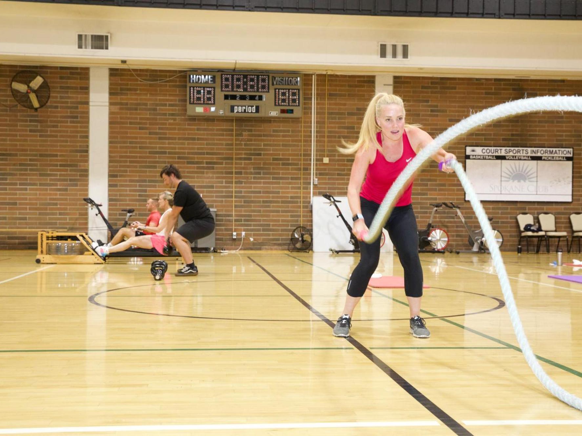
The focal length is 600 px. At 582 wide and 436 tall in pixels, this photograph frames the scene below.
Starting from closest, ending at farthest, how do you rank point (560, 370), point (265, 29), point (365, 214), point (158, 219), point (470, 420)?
point (470, 420)
point (560, 370)
point (365, 214)
point (158, 219)
point (265, 29)

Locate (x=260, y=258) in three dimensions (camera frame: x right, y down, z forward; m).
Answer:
(-0.57, 0.75, 11.15)

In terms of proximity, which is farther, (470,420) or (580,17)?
(580,17)

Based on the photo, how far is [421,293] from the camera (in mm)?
3823

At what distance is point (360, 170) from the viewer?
3525mm

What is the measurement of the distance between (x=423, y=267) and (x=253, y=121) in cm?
553

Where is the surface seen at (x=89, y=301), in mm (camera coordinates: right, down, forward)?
(-1730, 713, 5119)

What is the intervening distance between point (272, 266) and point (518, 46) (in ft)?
24.7

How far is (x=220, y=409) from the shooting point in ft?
7.37

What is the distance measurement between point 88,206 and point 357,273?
394 inches

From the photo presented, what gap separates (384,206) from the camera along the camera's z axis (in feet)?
9.99

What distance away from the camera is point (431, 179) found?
13.6 m

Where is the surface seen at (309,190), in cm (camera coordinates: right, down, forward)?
(40, -60, 1325)

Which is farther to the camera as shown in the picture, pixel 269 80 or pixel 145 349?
pixel 269 80

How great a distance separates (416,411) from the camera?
2.25m

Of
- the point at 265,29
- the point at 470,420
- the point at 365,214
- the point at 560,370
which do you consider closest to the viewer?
the point at 470,420

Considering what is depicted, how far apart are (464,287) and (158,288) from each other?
10.7 ft

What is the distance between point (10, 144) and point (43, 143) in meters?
0.65

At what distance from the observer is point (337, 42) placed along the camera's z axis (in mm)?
12370

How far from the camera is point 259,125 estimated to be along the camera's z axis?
1308 cm

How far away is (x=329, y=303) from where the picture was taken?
518 cm

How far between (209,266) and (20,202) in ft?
18.5

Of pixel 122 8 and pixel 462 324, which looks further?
pixel 122 8
